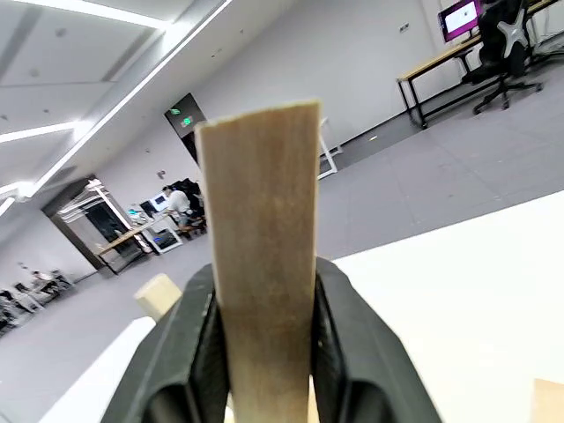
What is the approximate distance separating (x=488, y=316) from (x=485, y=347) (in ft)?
0.126

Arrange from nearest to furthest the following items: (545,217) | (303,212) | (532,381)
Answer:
(303,212) < (532,381) < (545,217)

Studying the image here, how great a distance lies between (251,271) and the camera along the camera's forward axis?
0.211 ft

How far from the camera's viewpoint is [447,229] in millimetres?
436

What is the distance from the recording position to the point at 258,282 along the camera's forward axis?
65 mm

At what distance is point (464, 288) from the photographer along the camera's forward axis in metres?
0.335

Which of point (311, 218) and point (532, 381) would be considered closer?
point (311, 218)

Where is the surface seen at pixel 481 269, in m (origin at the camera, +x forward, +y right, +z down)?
(0.344, 0.263, 0.044)

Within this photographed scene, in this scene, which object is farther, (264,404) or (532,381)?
(532,381)

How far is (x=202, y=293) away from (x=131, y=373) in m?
0.023

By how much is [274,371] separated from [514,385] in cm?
28.0

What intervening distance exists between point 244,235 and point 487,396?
0.982 ft

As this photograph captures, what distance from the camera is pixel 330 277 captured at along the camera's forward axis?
7.4 centimetres

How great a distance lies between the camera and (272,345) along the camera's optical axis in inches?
2.79

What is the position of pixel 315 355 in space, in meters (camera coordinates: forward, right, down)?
(0.071, 0.010, 0.032)

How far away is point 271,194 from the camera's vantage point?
6.0 cm

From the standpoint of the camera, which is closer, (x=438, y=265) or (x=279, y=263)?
(x=279, y=263)

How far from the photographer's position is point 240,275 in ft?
0.212

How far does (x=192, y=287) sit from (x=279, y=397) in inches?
1.59

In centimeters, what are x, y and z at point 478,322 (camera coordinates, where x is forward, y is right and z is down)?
(29.4, 22.2, 9.5)

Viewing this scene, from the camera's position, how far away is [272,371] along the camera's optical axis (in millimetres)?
74

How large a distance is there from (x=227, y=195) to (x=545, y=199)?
508 millimetres

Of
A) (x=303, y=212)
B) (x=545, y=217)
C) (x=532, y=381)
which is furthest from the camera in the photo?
(x=545, y=217)
